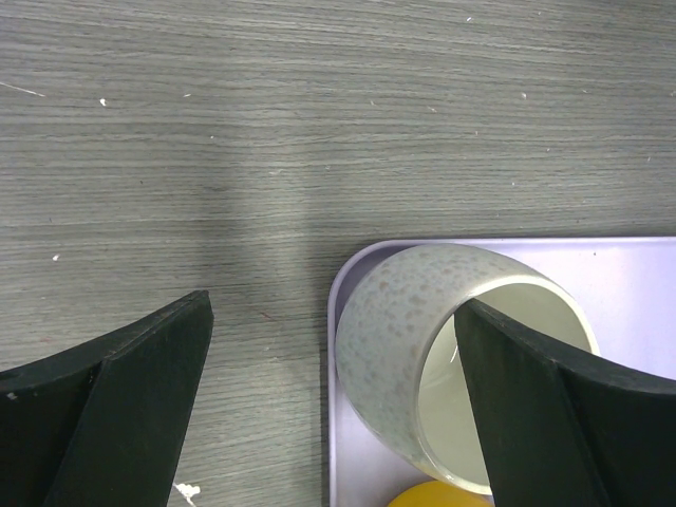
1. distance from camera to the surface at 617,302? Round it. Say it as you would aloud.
Twenty-six centimetres
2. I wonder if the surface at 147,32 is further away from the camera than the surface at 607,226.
No
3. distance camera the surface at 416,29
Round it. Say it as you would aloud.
Twenty-two centimetres
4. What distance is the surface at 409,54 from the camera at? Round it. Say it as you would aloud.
Twenty-two centimetres
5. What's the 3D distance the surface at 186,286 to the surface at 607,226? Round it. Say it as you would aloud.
Twenty-six centimetres
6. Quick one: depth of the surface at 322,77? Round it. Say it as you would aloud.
Twenty-one centimetres
